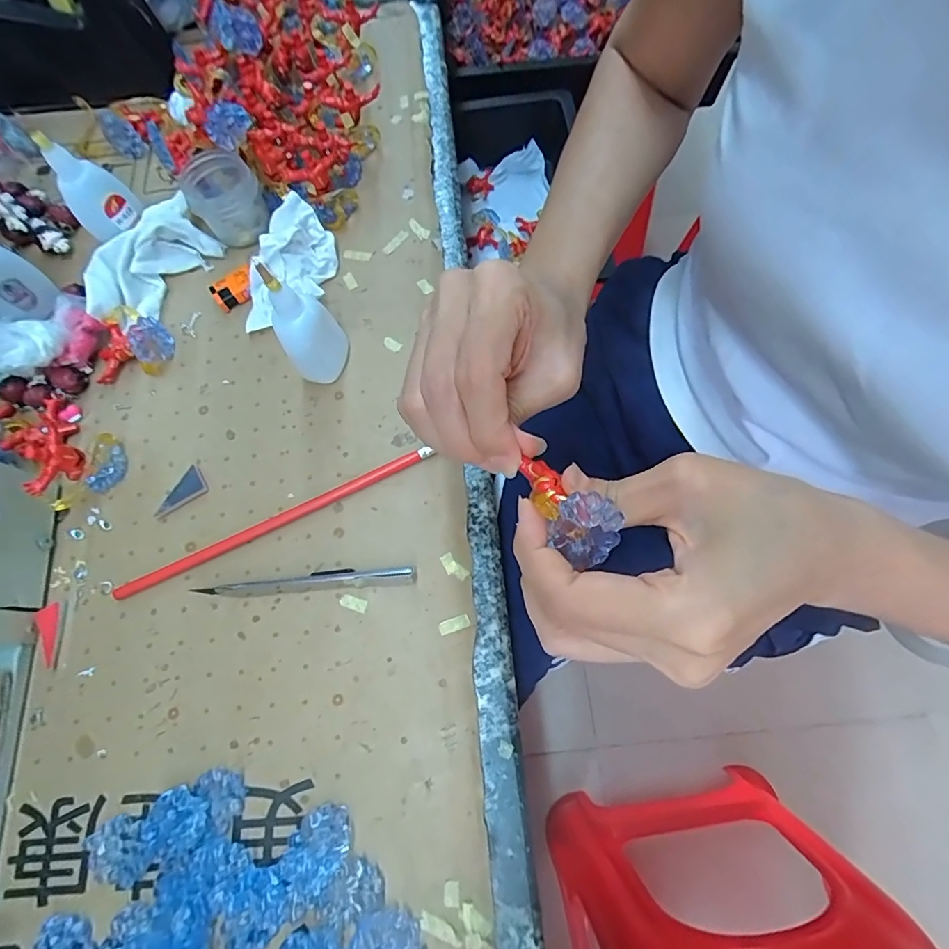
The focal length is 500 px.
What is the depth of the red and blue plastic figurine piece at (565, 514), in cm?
19.1
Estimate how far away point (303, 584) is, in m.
0.308
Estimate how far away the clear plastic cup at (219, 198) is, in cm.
39.3
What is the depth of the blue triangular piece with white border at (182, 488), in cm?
34.2
